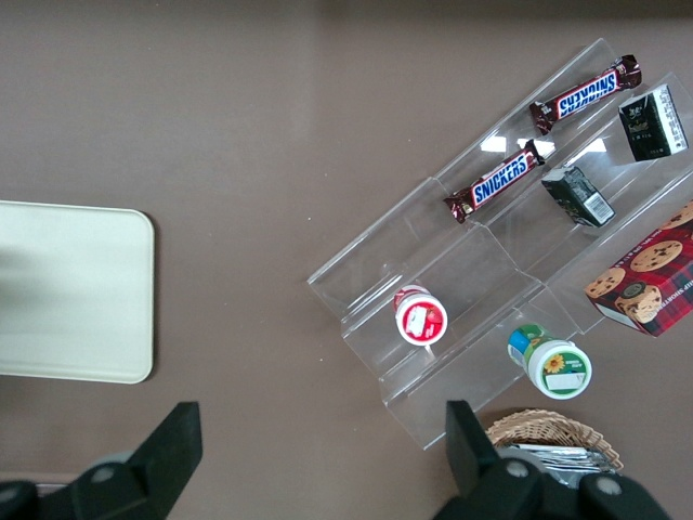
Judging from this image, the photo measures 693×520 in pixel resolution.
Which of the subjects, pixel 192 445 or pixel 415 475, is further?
pixel 415 475

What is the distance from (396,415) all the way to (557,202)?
34.4cm

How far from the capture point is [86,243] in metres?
0.622

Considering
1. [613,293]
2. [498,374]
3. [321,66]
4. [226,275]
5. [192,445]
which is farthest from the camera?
[226,275]

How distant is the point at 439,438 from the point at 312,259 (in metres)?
0.285

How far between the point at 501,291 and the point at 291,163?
0.344 meters

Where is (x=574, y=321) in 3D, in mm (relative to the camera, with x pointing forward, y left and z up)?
(541, -277, -81)

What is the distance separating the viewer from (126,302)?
63.0 cm

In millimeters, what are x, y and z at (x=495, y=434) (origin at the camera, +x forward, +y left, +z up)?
(596, -196, -246)

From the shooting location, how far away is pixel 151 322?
0.632 metres

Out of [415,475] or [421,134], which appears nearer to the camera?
[421,134]

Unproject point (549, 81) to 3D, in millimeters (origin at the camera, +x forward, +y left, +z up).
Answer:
(567, -258, 230)

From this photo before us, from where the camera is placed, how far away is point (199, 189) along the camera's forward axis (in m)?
0.607

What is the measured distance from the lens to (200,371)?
0.639 metres

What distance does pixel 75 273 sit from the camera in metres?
0.629

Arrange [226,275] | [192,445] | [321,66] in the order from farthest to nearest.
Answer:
1. [226,275]
2. [321,66]
3. [192,445]

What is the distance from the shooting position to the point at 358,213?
603mm

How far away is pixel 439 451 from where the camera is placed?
644mm

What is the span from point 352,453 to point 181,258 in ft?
1.261

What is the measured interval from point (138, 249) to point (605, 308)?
0.599 meters

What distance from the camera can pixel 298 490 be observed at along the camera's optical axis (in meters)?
0.661

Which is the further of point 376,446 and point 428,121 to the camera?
point 376,446

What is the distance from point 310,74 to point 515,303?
15.59 inches
